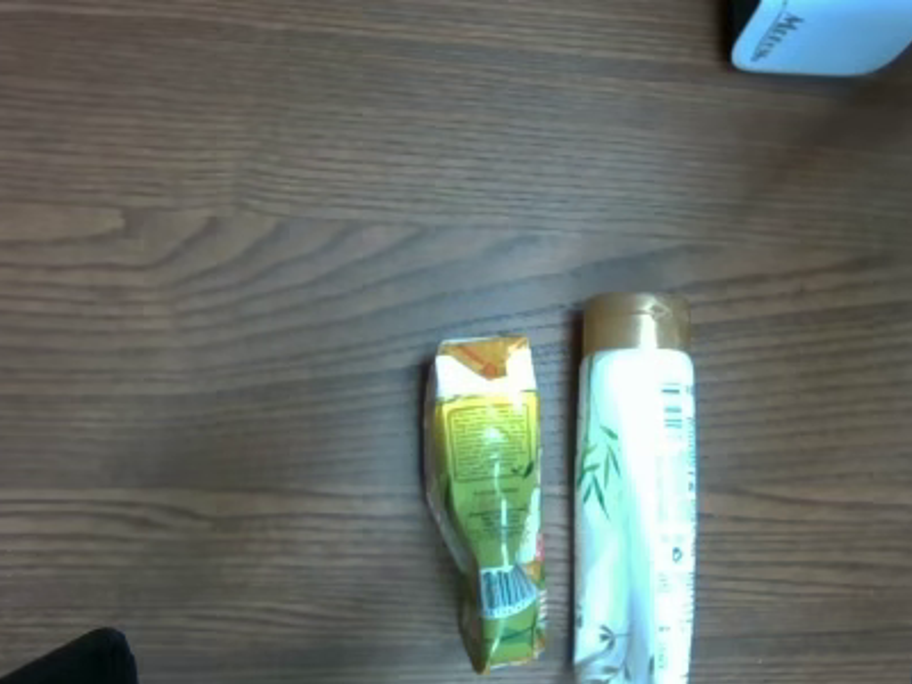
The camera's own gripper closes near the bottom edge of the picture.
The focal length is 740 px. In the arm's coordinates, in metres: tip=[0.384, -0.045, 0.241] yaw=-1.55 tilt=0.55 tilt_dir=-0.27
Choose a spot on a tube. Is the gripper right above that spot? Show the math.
Tube: pixel (637, 377)
Spot straight below the gripper: (418, 523)
Offset right in the picture ≈ 0.087 m
Offset up in the picture ≈ 0.064 m
Picture right, in the arm's axes = (cos(yaw), sin(yaw)) = (cos(-1.55), sin(-1.55)) = (0.021, -1.000)
Picture up, in the arm's axes = (-sin(yaw), cos(yaw)) = (1.000, 0.021)
Move = offset right × picture right + offset up × picture up = 0.087 × (0.021, -1.000) + 0.064 × (1.000, 0.021) = (0.066, -0.086) m
Target = tip + move = (0.384, -0.045) + (0.066, -0.086) = (0.450, -0.131) m
Distance to move = √(0.066² + (-0.086)²) = 0.108 m
Lined up (within 0.02 m)? 0.108 ≥ 0.02, so no
